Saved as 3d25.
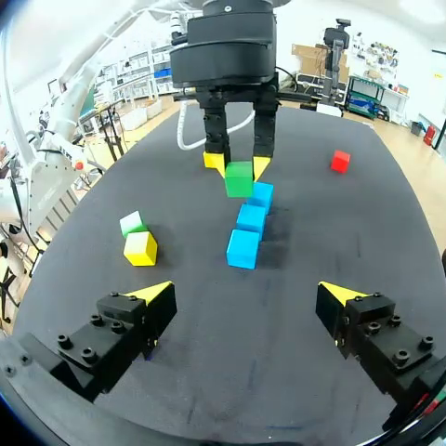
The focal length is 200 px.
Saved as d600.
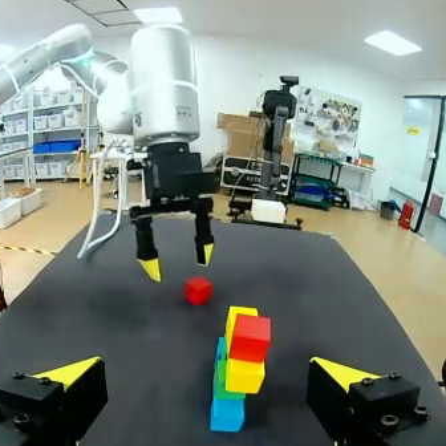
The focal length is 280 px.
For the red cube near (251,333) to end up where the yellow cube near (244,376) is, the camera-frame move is 4 mm left, 39 mm down and 4 mm forward.
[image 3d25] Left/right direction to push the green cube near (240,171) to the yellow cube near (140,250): left.
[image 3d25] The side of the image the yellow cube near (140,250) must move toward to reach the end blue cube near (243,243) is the right.
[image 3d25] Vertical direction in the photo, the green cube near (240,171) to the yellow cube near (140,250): down.
